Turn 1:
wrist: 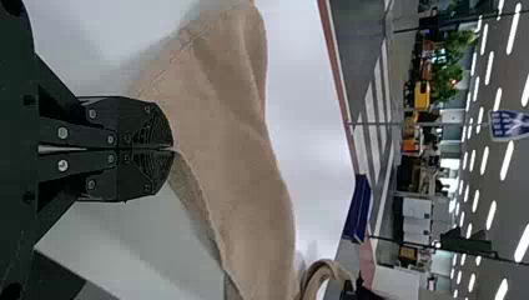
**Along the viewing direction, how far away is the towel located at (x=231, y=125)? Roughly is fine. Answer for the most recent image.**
About 33 centimetres.

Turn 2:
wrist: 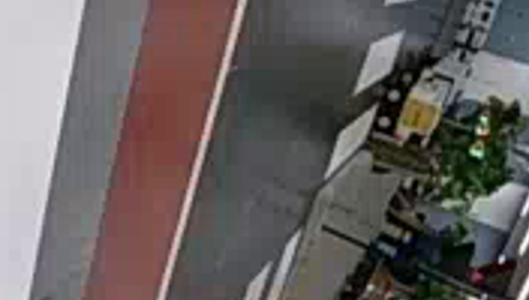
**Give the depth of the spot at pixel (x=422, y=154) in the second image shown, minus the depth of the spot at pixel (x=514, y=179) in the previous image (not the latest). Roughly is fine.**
332 centimetres.

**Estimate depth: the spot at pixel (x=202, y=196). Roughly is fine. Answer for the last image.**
About 362 centimetres.

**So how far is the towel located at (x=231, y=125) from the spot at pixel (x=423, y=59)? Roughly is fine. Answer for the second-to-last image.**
About 1084 centimetres.

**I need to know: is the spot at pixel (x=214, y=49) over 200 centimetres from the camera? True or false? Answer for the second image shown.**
True.

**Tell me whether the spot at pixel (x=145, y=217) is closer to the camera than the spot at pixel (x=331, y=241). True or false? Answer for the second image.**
True.

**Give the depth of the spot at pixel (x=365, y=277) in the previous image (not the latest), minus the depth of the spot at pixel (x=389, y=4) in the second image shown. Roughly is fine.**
-131 centimetres.

